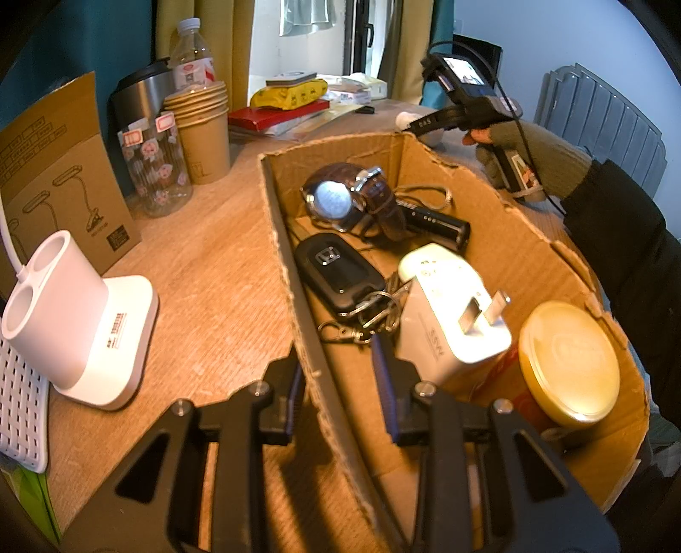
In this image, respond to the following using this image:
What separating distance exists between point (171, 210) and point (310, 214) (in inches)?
6.41

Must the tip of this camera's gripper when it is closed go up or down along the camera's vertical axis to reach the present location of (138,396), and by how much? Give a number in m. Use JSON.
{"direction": "down", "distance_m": 0.039}

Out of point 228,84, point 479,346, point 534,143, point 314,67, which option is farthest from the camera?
point 314,67

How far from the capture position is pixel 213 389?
0.400ft

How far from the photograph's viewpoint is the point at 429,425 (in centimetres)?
6.4

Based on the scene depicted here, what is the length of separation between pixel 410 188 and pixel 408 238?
4.4 cm

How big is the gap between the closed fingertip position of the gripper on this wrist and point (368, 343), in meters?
0.021

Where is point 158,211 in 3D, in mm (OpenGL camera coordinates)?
(-189, 67, -222)

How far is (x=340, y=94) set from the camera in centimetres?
48.4

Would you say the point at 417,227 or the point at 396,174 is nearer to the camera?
the point at 417,227

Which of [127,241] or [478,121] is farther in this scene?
[478,121]

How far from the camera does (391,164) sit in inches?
8.20

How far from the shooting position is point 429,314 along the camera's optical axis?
9.5 cm

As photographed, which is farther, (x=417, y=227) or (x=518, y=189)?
(x=518, y=189)

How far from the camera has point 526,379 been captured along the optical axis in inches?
2.68

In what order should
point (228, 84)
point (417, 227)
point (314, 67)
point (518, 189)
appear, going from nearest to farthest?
point (417, 227)
point (518, 189)
point (228, 84)
point (314, 67)

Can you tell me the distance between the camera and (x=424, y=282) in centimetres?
10.0

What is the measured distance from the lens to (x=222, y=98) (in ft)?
0.705

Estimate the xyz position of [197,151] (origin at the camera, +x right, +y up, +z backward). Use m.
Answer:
(-0.157, 0.137, -0.237)

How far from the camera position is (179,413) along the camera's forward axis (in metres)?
0.060

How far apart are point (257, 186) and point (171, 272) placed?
0.134m

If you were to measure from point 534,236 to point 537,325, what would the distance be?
0.059 m

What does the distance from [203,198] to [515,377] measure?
302 millimetres

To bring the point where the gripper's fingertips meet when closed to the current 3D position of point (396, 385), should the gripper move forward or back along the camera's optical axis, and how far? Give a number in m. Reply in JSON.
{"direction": "back", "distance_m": 0.048}

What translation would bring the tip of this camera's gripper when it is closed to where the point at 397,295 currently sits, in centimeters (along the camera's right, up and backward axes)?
(3.2, 2.4, -0.8)

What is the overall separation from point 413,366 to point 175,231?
0.767 feet

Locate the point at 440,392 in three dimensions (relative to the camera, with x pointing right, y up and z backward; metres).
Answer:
(0.034, -0.039, -0.076)
